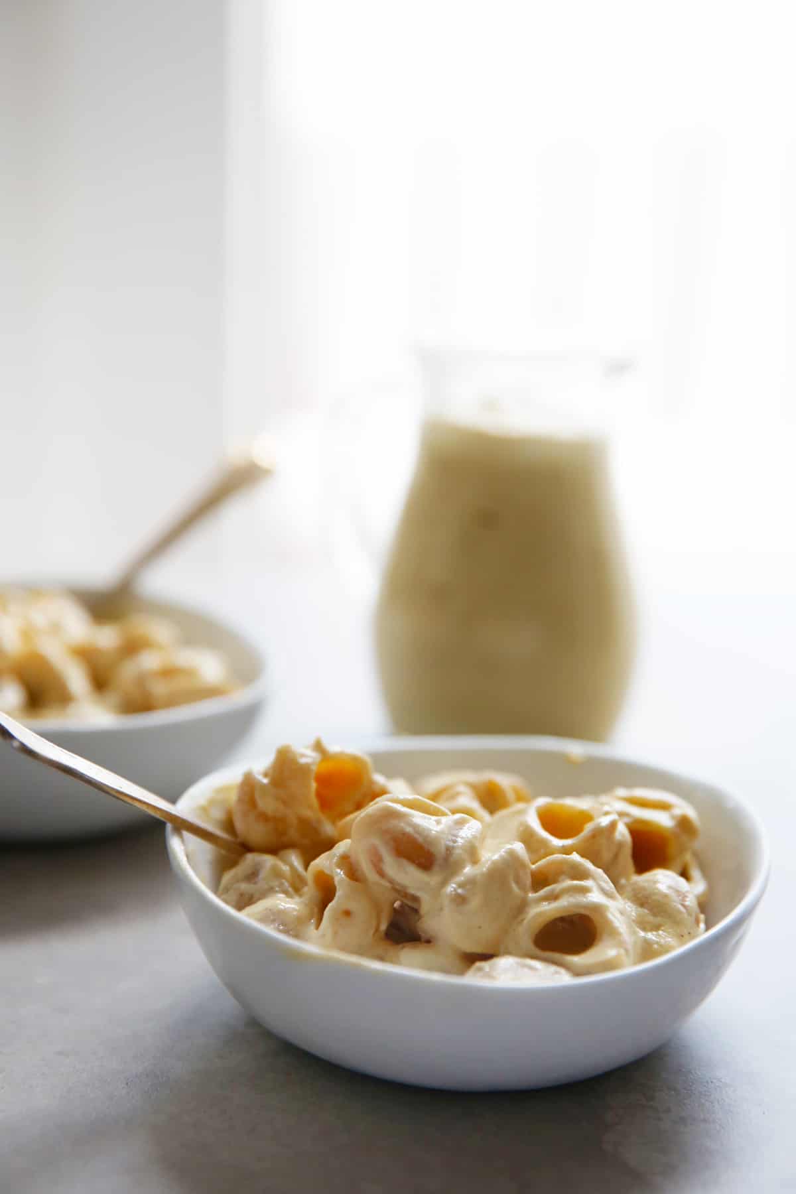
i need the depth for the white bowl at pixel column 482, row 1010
It's roughly 45.7 centimeters from the lens.
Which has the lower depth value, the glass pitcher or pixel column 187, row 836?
It's pixel column 187, row 836.
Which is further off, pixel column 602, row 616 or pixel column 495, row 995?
The more distant is pixel column 602, row 616.
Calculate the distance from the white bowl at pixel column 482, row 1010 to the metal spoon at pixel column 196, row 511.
Roughly 37.4 centimeters in a straight line.
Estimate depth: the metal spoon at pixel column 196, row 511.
About 79.4 centimeters from the camera.
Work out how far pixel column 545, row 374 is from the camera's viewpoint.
About 69.2 centimeters from the camera.
